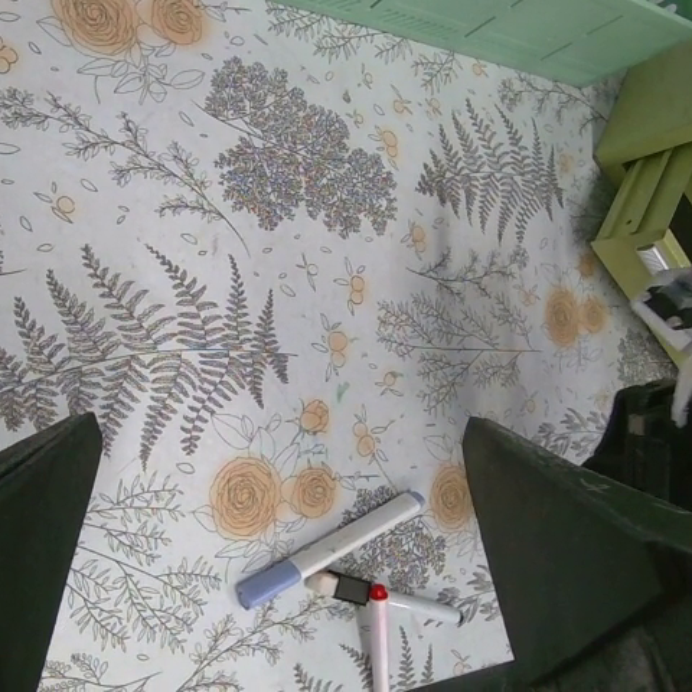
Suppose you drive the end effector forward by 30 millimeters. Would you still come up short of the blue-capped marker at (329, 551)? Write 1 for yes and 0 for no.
1
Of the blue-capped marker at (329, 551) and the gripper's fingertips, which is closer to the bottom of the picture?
the blue-capped marker at (329, 551)
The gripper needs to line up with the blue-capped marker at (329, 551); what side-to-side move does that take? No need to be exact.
2 centimeters to the right
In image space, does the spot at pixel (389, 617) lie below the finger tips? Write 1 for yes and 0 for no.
1
